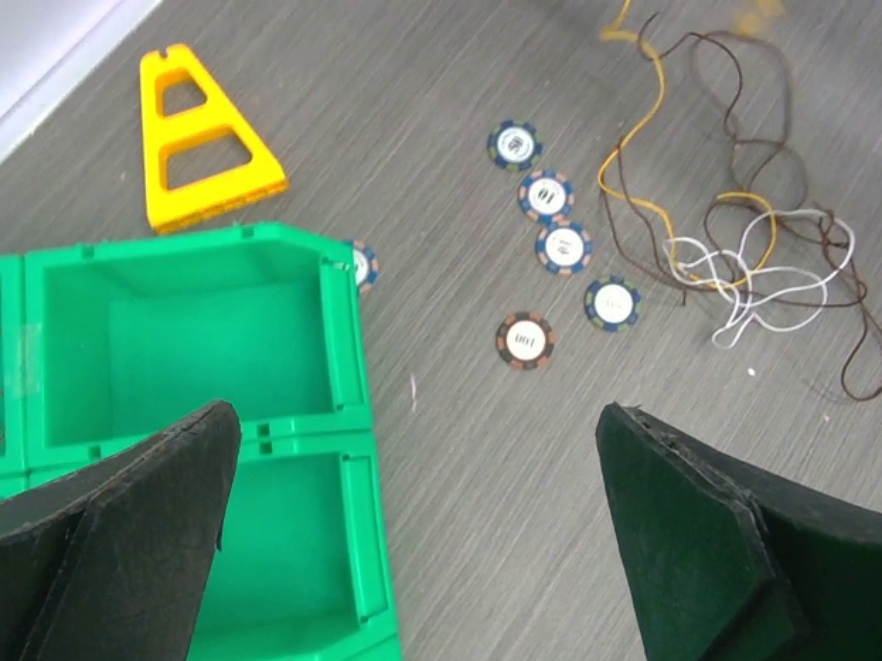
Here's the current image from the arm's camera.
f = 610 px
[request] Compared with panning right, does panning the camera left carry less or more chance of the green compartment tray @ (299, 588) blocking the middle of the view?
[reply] More
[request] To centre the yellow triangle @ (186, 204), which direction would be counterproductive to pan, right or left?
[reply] Right
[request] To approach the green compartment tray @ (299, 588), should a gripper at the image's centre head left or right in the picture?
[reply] Left
